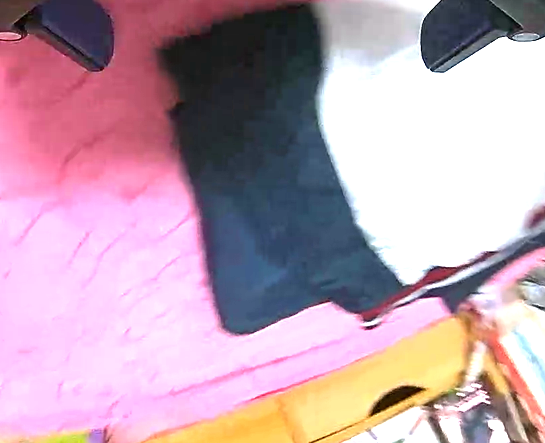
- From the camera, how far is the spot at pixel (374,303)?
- approx. 34.0 centimetres
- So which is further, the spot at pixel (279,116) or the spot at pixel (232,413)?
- the spot at pixel (232,413)
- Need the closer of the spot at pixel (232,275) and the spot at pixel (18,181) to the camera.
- the spot at pixel (18,181)
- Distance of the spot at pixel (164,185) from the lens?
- approx. 22.3 centimetres
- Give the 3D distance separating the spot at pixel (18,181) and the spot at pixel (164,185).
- approx. 6.6 centimetres
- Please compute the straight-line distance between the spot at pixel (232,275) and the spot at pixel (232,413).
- approx. 33.3 centimetres
